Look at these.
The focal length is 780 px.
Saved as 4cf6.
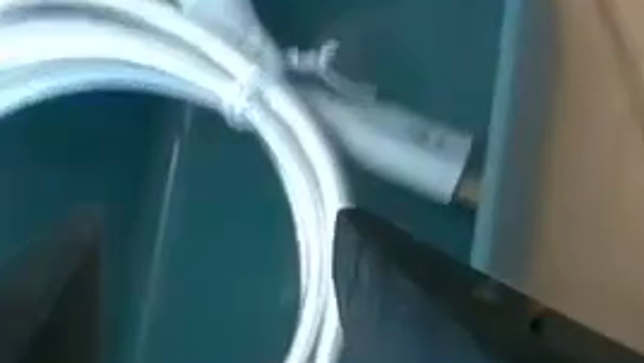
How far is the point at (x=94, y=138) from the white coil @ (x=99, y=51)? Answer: 0.058 m.
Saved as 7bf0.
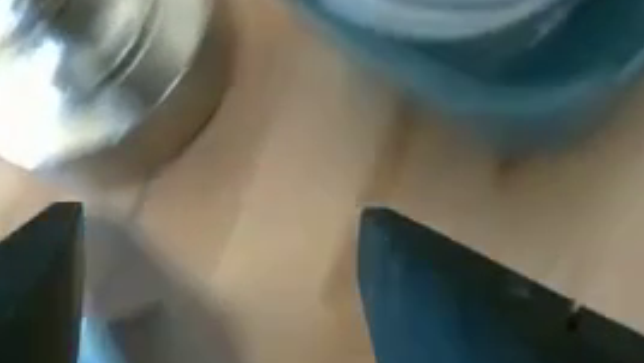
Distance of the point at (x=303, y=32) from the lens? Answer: 0.346 m.
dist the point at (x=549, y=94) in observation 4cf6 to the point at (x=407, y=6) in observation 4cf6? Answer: 0.046 m.
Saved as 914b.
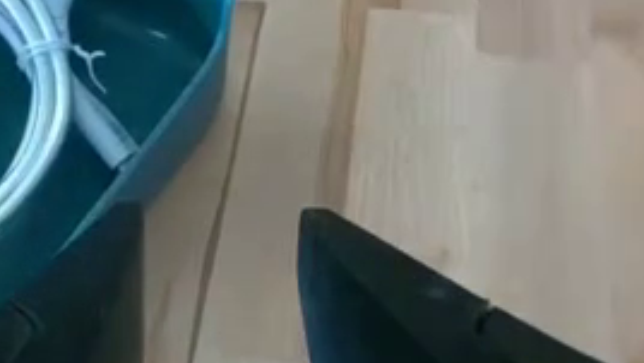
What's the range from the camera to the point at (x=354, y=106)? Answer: 0.318 m.
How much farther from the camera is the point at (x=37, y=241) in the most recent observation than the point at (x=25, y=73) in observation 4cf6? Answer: 0.099 m.
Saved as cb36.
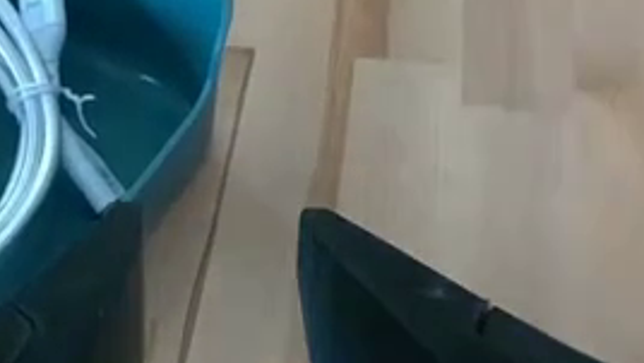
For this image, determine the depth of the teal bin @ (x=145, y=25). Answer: 0.313 m.
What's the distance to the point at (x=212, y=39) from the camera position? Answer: 0.283 m.
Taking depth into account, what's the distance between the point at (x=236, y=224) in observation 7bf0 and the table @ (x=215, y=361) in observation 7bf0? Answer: 0.055 m.
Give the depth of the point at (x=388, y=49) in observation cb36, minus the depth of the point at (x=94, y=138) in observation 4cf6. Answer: 0.117 m.
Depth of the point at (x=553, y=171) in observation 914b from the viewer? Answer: 0.306 m.
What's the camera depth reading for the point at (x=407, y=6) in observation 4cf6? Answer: 0.217 m.
